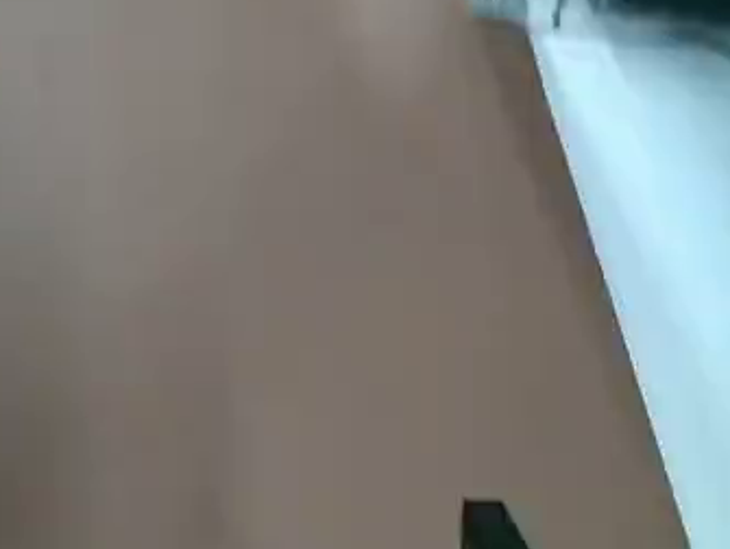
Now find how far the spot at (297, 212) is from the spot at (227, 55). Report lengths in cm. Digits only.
8.6
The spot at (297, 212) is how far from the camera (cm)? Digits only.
37.1
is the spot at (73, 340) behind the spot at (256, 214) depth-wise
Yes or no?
No.
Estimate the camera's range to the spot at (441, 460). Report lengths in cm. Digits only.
35.1
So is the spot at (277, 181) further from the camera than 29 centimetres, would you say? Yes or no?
Yes.
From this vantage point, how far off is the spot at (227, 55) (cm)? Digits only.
38.9
